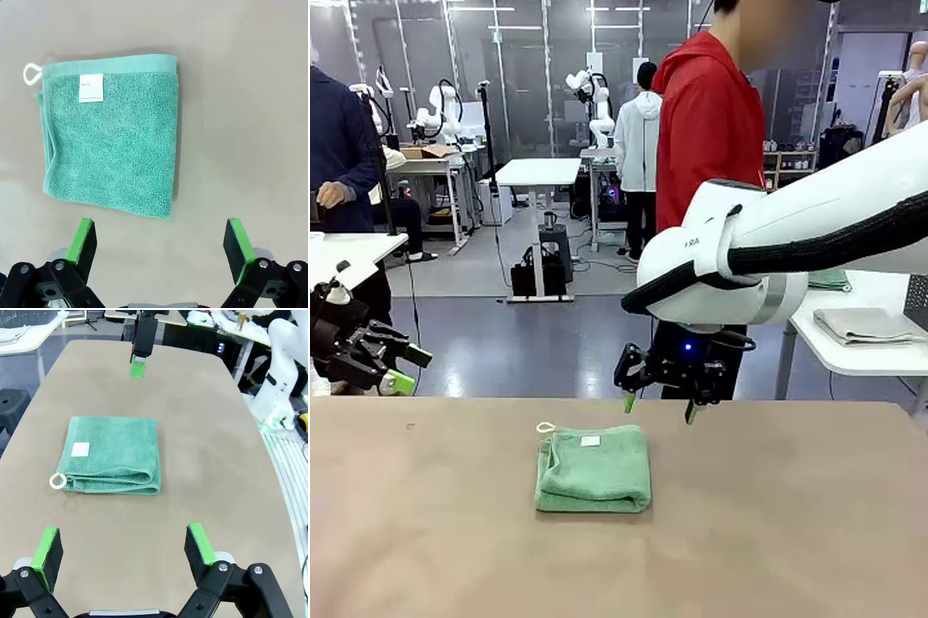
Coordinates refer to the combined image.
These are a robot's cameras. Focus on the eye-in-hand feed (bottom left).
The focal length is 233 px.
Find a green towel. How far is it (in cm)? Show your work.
Position in the image: (110, 455)
Edges: (62, 454), (159, 457)
Size in pixels = √((159 − 62)² + (457 − 454)²) = 97 px
Actual size ≈ 18.2 cm
Depth = focal length × actual size ÷ size in pixels = 233 × 18.2 ÷ 97 = 43.7 cm
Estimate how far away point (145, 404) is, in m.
0.559
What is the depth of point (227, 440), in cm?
50.6
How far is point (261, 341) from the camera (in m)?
1.443
